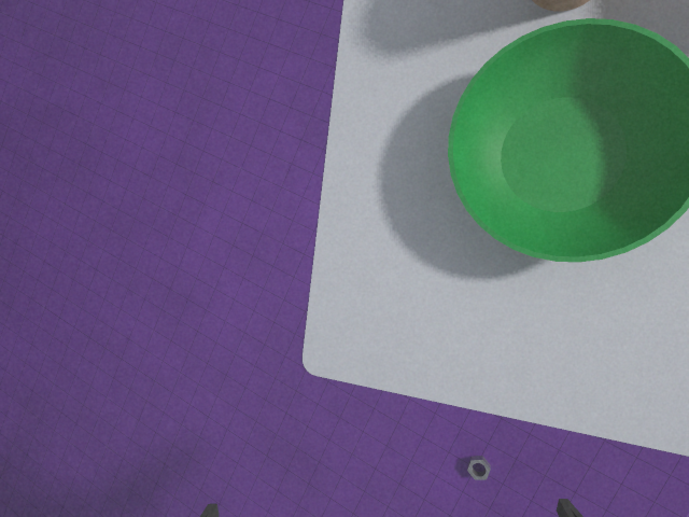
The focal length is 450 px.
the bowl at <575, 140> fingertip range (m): 0.24
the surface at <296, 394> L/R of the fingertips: left
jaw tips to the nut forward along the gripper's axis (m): 0.12
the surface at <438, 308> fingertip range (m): 0.18
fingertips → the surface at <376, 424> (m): 0.19
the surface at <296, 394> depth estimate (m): 0.34
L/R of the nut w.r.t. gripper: right
